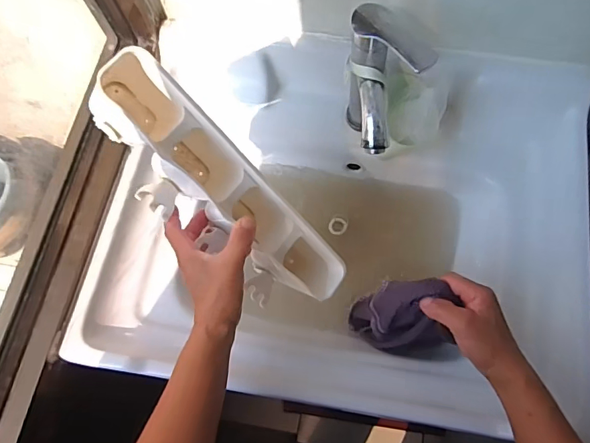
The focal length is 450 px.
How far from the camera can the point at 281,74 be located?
662mm

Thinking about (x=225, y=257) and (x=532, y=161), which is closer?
(x=225, y=257)

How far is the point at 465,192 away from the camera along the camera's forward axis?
629 mm

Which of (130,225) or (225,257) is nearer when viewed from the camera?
(225,257)

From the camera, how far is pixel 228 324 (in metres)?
0.43

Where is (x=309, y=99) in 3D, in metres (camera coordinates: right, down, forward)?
(0.023, -0.181, 0.674)

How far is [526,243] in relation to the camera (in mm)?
559

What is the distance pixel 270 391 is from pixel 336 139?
0.38m

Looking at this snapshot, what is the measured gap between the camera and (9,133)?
3.884 ft

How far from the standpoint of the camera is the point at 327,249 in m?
0.51

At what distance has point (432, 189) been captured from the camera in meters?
0.65

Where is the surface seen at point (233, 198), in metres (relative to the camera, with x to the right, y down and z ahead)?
(-0.060, -0.023, 0.452)

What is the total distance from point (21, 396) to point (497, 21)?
0.70 metres

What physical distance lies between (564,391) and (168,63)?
2.229 feet

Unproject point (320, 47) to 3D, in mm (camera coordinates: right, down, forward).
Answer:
(37, -244, 637)

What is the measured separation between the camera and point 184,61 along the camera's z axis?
0.68m

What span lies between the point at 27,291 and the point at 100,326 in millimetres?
88

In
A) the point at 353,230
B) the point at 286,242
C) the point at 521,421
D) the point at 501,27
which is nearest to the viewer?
the point at 521,421

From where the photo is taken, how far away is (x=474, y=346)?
41.0 centimetres

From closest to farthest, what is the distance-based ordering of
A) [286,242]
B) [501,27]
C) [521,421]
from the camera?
[521,421] → [286,242] → [501,27]

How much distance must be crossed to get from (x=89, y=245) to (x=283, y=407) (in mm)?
769

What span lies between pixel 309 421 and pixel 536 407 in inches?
33.16

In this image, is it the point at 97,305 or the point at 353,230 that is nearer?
the point at 97,305
